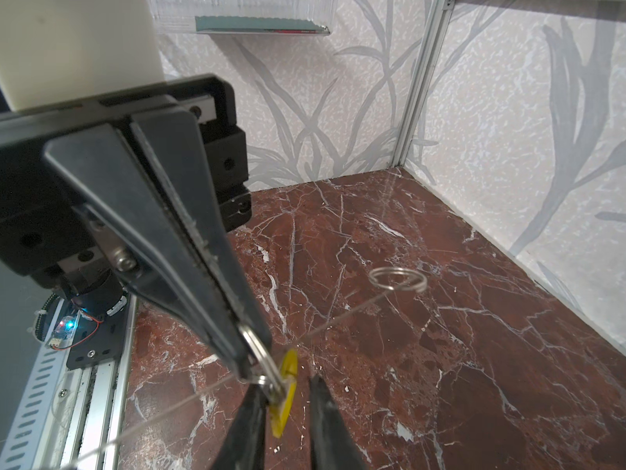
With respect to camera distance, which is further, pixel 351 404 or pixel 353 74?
pixel 353 74

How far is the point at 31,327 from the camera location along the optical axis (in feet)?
1.227

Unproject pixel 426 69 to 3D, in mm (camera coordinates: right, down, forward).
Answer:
(282, -392, 707)

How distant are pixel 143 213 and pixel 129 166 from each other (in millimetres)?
16

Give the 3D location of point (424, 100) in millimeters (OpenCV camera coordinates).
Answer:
(293, -337, 750)

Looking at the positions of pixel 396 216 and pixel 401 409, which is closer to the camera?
pixel 401 409

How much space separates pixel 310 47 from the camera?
0.597 m

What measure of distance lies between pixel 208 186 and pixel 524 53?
0.679m

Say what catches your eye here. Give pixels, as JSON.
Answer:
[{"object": "keyring", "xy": [264, 357]}]

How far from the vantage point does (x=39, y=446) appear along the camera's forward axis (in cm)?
28.0

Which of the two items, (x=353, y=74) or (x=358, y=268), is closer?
(x=358, y=268)

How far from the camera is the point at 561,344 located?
17.71 inches

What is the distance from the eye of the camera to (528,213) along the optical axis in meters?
0.573

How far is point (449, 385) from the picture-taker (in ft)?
1.268

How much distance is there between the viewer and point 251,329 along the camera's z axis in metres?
0.068

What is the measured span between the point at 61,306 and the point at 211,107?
0.509m

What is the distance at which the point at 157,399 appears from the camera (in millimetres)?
332

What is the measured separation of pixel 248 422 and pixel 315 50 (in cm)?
69.2
